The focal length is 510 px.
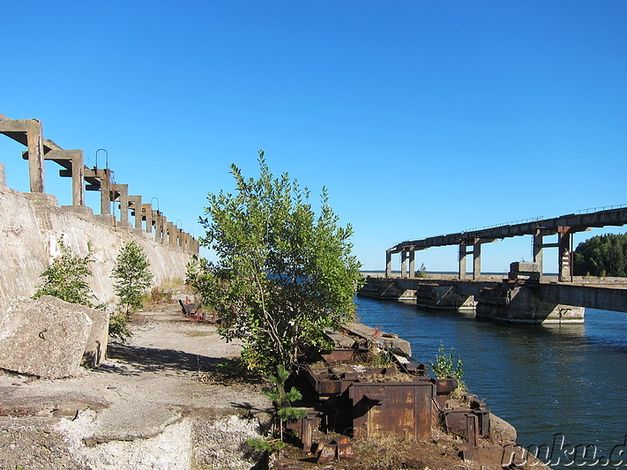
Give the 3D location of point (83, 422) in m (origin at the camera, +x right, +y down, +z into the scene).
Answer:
(-2.74, 2.24, 6.09)

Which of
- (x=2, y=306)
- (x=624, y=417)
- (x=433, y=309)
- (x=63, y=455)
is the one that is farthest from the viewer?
(x=433, y=309)

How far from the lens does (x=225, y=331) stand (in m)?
9.35

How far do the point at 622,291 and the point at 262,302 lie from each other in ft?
91.9

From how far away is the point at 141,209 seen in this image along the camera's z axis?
38078 millimetres

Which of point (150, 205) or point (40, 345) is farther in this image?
point (150, 205)

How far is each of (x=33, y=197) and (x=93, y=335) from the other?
6.01 meters

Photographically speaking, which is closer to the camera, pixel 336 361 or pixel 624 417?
pixel 336 361

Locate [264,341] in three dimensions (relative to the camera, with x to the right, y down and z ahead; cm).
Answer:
(-87, 192, 919)

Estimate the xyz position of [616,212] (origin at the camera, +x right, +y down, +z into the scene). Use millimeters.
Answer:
(22560, -1702, 38412)

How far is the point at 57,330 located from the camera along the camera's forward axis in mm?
8119

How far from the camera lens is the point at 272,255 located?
9.38 meters

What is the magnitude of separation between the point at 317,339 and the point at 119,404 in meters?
3.50

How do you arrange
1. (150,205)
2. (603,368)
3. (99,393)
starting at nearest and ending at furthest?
(99,393) < (603,368) < (150,205)

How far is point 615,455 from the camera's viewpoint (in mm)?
11749

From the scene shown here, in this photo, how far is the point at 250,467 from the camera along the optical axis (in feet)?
21.7

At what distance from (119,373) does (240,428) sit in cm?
328

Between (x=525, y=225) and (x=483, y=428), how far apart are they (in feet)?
150

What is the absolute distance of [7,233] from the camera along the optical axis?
10.6m

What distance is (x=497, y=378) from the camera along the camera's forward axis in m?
19.3

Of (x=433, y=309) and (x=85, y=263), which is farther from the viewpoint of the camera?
(x=433, y=309)

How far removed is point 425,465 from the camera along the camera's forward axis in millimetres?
6254

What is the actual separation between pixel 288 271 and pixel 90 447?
451cm
